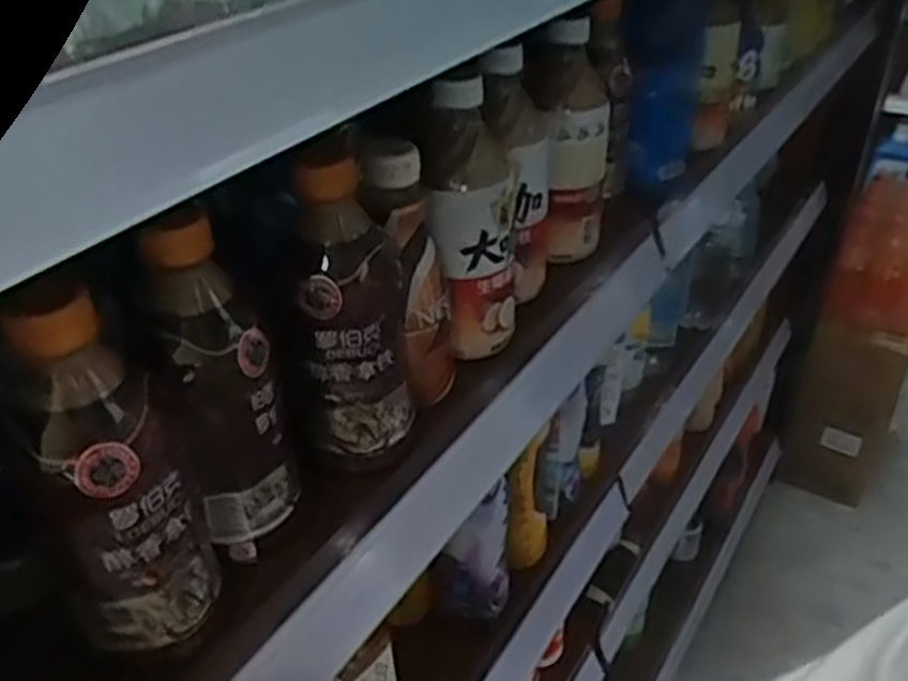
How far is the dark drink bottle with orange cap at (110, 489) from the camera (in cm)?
32.9
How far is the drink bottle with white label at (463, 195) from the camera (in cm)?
51.0
